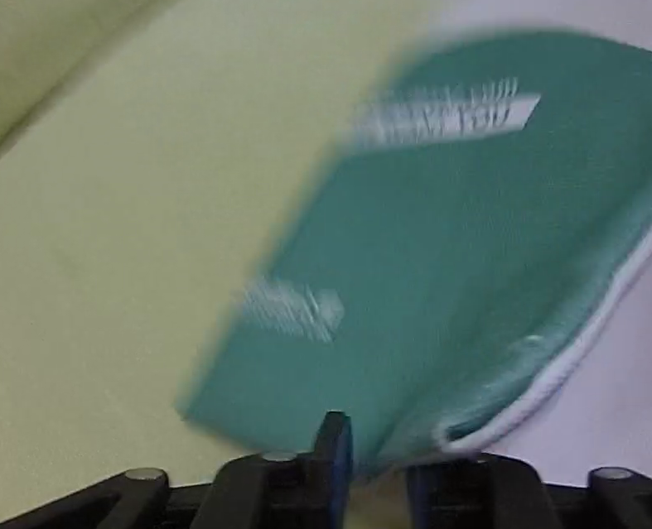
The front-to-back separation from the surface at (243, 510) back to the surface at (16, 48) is 0.343 m.
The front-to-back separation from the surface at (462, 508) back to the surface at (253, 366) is 0.091 m.
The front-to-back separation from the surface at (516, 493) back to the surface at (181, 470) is 0.104 m.
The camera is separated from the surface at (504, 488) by 0.090 m.
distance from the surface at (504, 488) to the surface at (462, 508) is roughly 0.010 m
